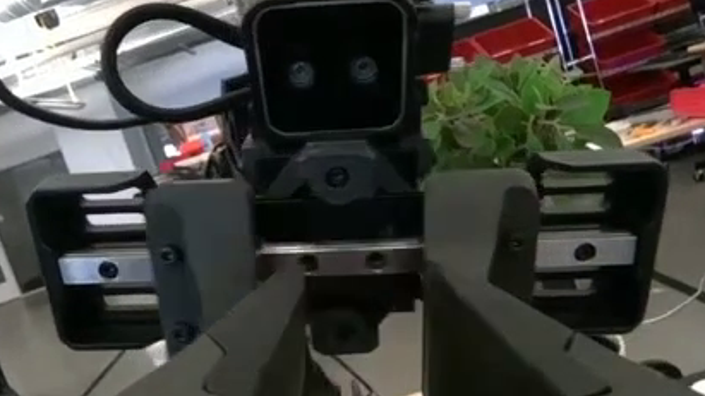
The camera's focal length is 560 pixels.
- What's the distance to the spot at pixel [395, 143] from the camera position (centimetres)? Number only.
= 17
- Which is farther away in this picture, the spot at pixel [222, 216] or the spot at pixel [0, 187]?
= spot at pixel [0, 187]
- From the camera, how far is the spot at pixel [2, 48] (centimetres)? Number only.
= 426
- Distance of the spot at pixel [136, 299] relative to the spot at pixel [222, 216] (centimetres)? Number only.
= 6
